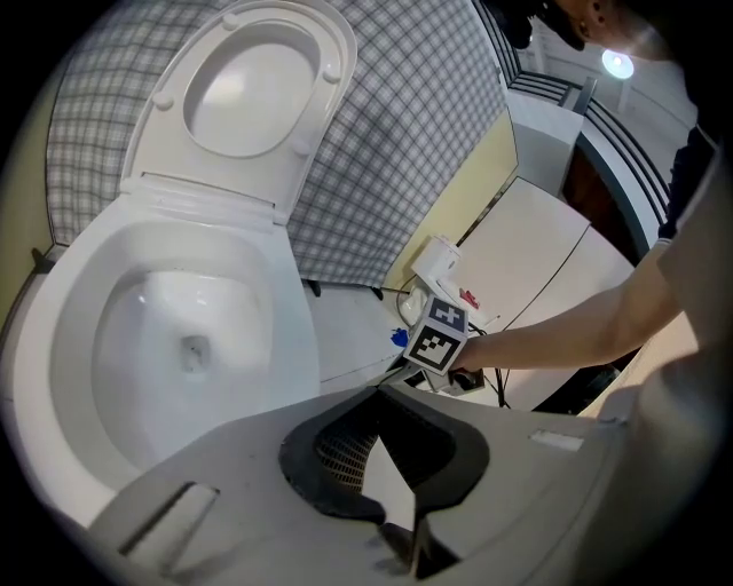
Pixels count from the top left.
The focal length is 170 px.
The range from the camera to the spot at pixel (452, 216) is 124 cm.
Along the camera's viewing axis, the spot at pixel (324, 288) is 103 cm out.
The distance separating the spot at pixel (304, 317) and the spot at pixel (439, 206) is roughly 120 cm.
